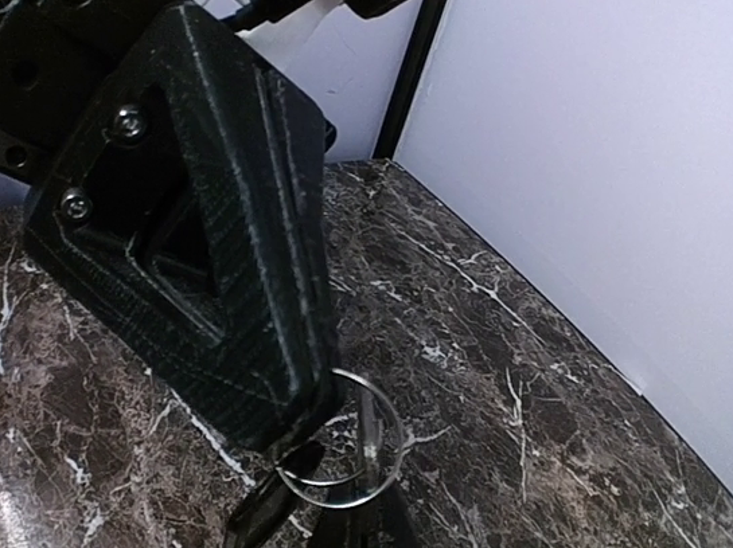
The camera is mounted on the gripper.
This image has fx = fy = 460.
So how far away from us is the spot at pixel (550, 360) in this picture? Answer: about 55.0 centimeters
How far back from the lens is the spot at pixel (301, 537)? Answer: about 31.4 centimeters
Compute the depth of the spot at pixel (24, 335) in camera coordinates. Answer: about 35.9 centimeters
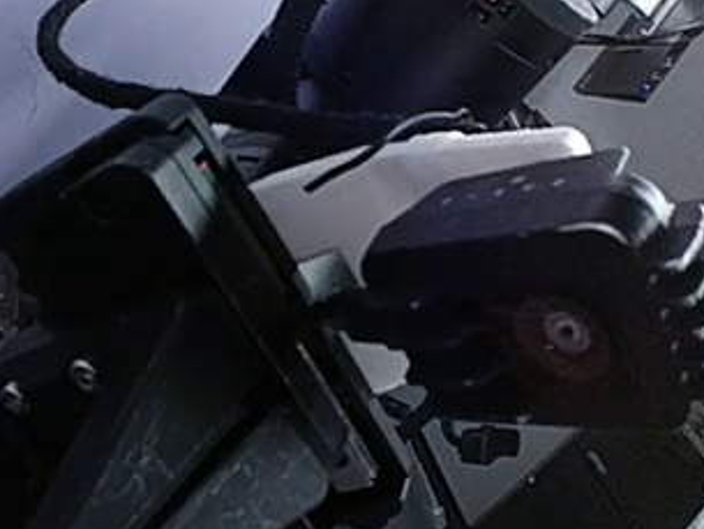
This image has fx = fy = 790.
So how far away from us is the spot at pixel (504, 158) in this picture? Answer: about 12.3 centimeters
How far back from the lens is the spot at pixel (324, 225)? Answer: about 15.2 centimeters
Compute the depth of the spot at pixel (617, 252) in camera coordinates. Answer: about 9.3 centimeters
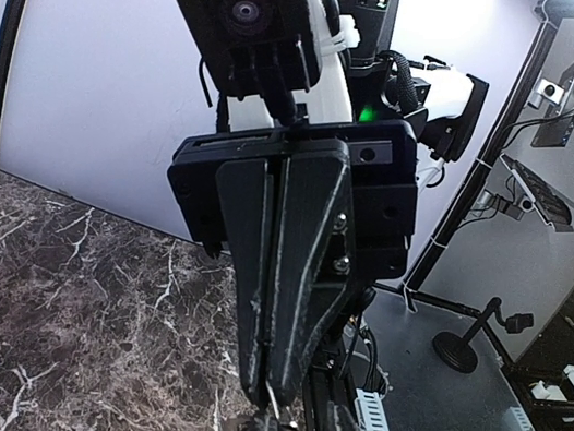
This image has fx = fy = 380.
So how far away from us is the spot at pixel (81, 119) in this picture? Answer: about 65.2 centimeters
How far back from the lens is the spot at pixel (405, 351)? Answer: about 64.2 centimeters
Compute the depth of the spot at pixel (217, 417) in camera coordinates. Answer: about 38.5 centimeters
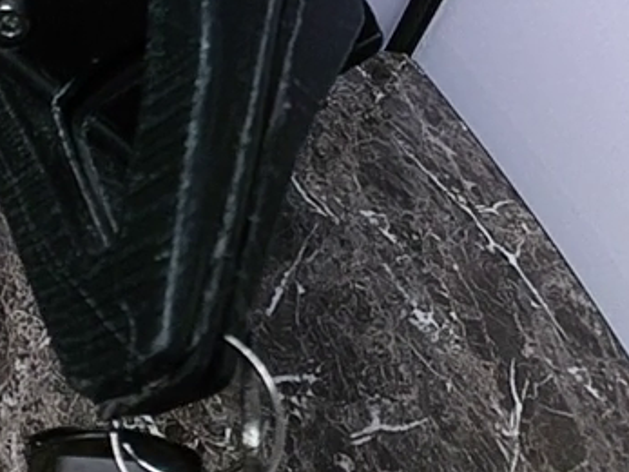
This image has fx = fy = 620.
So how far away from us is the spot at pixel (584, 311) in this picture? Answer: about 62.2 centimeters
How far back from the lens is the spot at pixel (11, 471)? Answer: about 30.4 centimeters
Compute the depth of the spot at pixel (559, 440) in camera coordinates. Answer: about 48.9 centimeters
